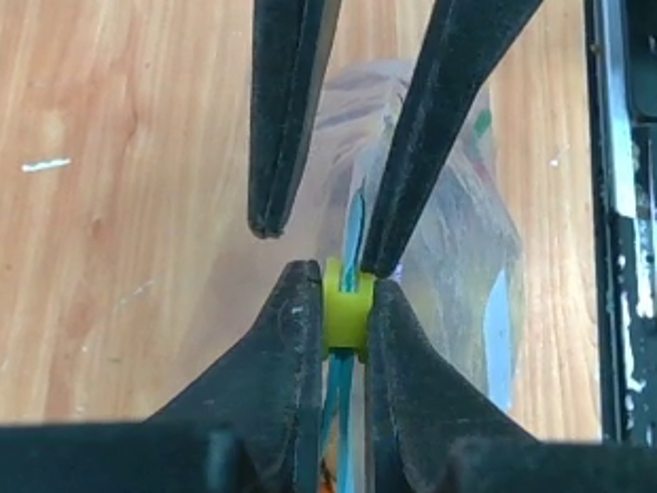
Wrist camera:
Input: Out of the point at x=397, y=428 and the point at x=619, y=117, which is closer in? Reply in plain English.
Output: The point at x=397, y=428 is closer.
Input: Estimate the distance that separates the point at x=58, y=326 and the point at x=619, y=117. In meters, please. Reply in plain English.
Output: About 0.32 metres.
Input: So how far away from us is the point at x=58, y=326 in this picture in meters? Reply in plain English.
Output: I'd estimate 0.43 metres.
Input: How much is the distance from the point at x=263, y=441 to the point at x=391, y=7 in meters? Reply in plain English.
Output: roughly 0.42 metres
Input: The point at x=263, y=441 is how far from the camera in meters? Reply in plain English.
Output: About 0.07 metres from the camera.
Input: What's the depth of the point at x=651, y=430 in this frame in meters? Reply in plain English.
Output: It's roughly 0.40 metres from the lens.
